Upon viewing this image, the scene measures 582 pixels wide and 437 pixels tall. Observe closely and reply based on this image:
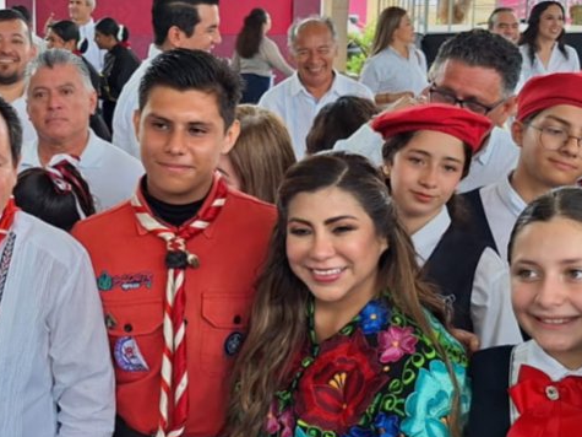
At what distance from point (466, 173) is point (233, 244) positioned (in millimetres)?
857

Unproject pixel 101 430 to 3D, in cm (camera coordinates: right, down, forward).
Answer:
(-37, 41, 215)

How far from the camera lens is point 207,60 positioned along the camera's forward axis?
2.48 m

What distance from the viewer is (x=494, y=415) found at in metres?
2.04

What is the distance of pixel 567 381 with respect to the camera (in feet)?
6.53

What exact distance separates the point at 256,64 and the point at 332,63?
6.64 feet

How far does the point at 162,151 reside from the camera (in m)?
2.36

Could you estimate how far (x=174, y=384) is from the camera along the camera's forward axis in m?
2.22

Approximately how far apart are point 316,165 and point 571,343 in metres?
0.55

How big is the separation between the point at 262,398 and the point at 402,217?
78 cm

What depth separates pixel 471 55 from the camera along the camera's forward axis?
3538 mm

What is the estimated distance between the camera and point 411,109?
2752 millimetres

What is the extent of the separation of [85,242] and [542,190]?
1249 millimetres

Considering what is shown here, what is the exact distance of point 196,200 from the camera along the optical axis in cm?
241

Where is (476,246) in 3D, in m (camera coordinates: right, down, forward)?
(0.44, 0.07, 2.85)

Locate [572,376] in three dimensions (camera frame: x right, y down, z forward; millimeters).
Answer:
(475, 271, 2001)

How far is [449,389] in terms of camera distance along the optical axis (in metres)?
2.01
